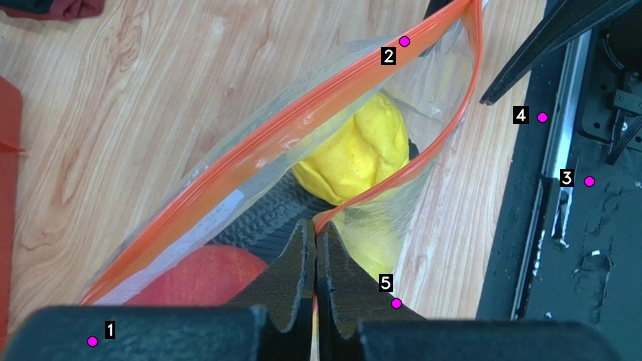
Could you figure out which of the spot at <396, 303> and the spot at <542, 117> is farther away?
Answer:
the spot at <542, 117>
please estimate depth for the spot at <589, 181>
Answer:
0.380 m
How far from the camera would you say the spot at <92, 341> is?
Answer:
0.032 m
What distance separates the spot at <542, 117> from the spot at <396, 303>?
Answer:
0.387 m
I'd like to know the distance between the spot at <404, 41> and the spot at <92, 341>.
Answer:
0.127 m
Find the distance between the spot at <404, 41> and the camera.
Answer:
0.136 m
